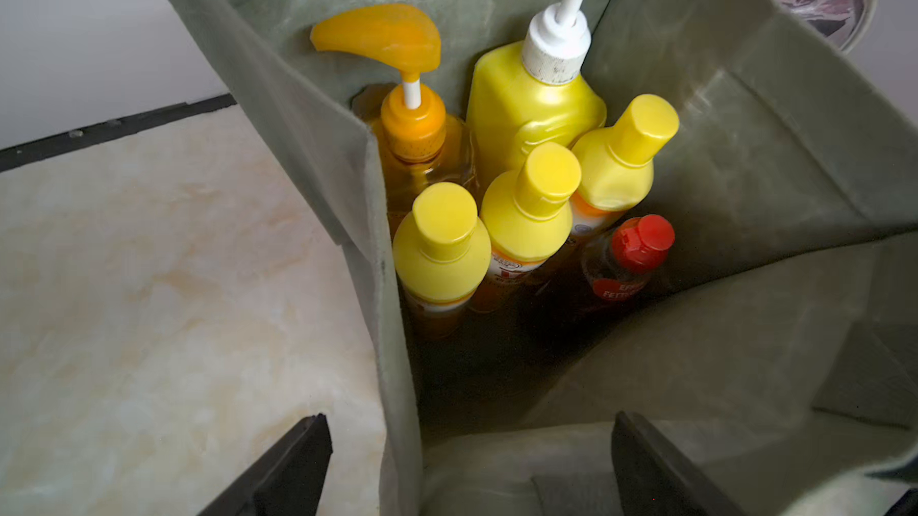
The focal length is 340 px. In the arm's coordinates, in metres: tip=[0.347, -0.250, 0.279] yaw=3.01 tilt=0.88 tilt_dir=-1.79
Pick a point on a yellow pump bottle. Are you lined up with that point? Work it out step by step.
Yellow pump bottle: at (525, 103)
Where the gripper would land, going straight down: (440, 410)
Gap right in the picture: about 0.039 m
Gap up in the picture: about 0.156 m
Picture right, in the arm's axes = (cos(yaw), sin(yaw)) = (cos(3.01), sin(3.01)) = (-0.991, 0.131)
Picture up, in the arm's axes = (-sin(yaw), cos(yaw)) = (-0.131, -0.991)
Move = gap right * picture right + gap up * picture up = 0.039 * (-0.991, 0.131) + 0.156 * (-0.131, -0.991) = (-0.059, -0.149) m
New position = tip + move = (0.347, -0.250) + (-0.059, -0.149) = (0.288, -0.399) m
Length of the move = sqrt((-0.059)^2 + (-0.149)^2) = 0.160 m
Lined up (within 0.02 m)? 0.160 >= 0.02, so no
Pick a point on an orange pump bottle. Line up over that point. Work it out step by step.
Orange pump bottle: at (414, 129)
Where the gripper would land, going straight down: (440, 410)
Gap right in the picture: about -0.024 m
Gap up in the picture: about 0.128 m
Picture right, in the arm's axes = (cos(yaw), sin(yaw)) = (cos(3.01), sin(3.01)) = (-0.991, 0.131)
Picture up, in the arm's axes = (-sin(yaw), cos(yaw)) = (-0.131, -0.991)
Move = gap right * picture right + gap up * picture up = -0.024 * (-0.991, 0.131) + 0.128 * (-0.131, -0.991) = (0.007, -0.130) m
New position = tip + move = (0.347, -0.250) + (0.007, -0.130) = (0.354, -0.380) m
Length of the move = sqrt(0.007^2 + (-0.130)^2) = 0.130 m
Lined up already (within 0.02 m)? 0.130 >= 0.02, so no
